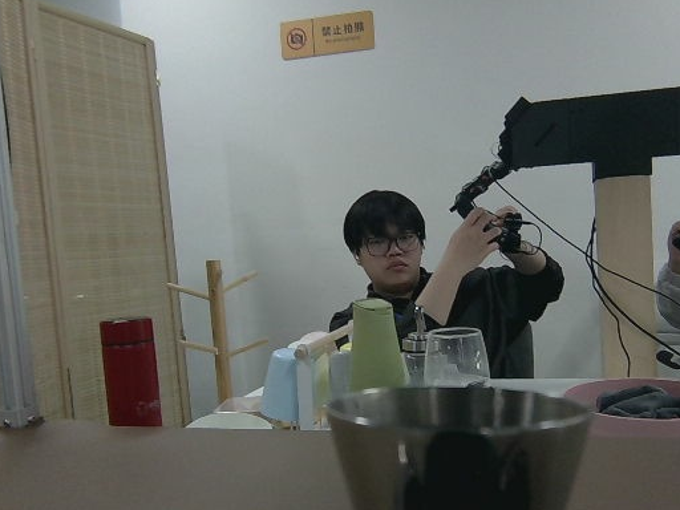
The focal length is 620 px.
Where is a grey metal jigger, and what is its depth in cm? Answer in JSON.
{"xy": [458, 473], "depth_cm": 19.6}
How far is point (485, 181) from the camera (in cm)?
129.9
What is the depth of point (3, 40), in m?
1.391
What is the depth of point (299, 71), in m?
2.556
